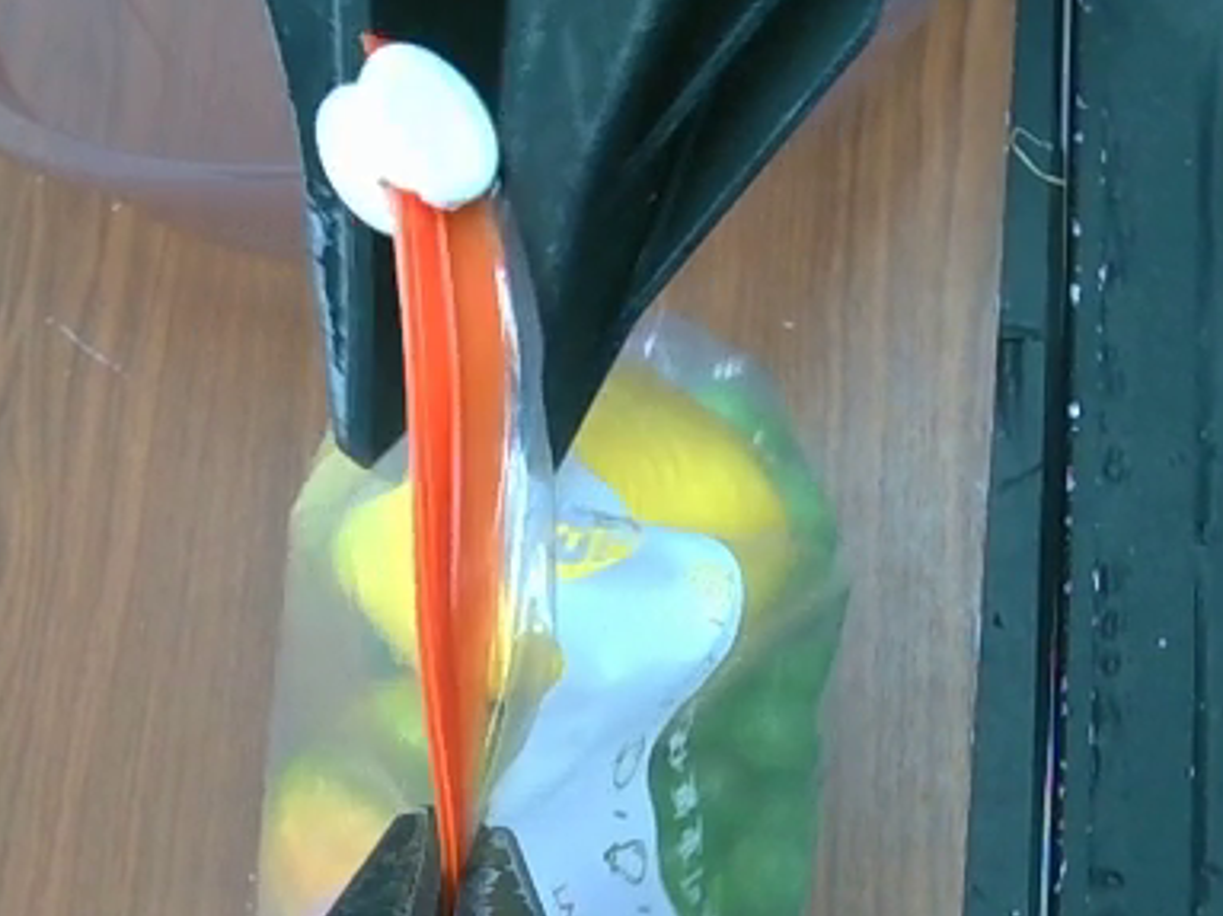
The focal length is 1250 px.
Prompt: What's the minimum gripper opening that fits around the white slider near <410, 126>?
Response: approx. 0.6 inches

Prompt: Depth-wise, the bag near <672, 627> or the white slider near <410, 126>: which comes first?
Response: the white slider

